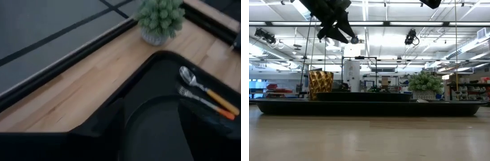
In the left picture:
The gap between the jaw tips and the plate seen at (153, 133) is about 23.2 cm.
